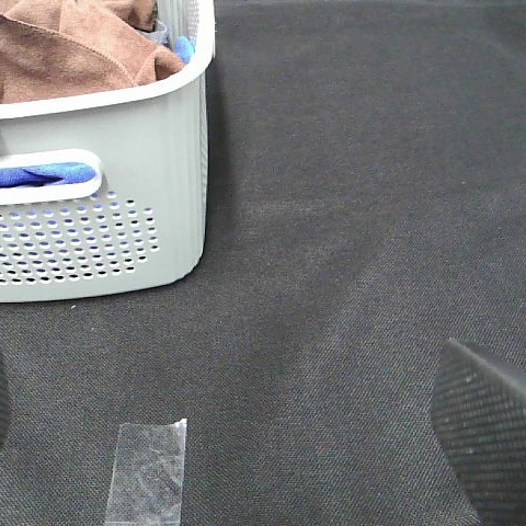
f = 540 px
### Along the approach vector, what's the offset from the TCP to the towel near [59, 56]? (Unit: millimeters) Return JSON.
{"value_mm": 368}

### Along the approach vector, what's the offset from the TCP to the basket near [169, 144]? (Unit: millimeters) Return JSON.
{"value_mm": 216}

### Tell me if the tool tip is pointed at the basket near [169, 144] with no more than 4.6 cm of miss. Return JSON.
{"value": true}

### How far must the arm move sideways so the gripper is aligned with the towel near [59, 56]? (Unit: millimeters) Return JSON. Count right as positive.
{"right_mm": -127}

